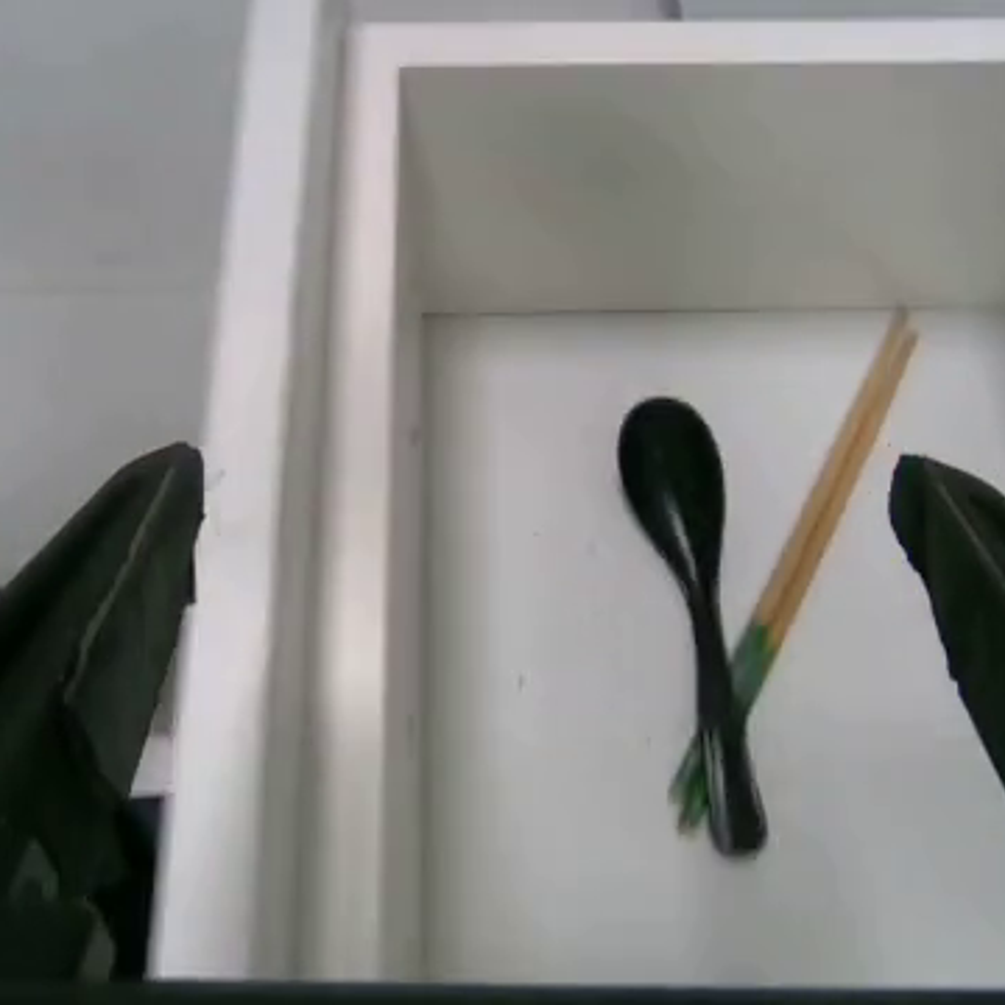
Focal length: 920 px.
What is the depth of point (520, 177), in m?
0.322
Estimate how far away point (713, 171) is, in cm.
31.9
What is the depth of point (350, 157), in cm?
26.5
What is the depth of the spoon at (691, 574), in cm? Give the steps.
True size ≈ 15.7 cm
Endpoints: (657, 401), (747, 852)
Size in the image = sqrt((747 - 657)^2 + (852 - 401)^2) = 460 px
Distance = focal length * true size / size in the image = 920 * 15.7 / 460 = 31.4 cm
